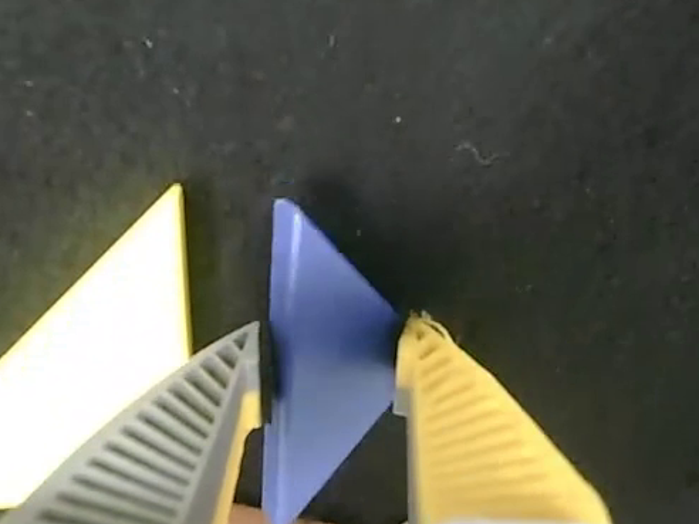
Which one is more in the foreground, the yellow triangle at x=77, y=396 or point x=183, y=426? point x=183, y=426
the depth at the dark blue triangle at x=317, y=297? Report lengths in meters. roughly 0.112 m
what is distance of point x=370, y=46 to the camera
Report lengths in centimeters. roughly 10.2 cm
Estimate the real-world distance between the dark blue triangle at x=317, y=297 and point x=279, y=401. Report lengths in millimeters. roughly 22 mm
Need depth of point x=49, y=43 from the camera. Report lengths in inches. roughly 3.8 in
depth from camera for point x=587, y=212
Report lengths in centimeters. roughly 11.9 cm
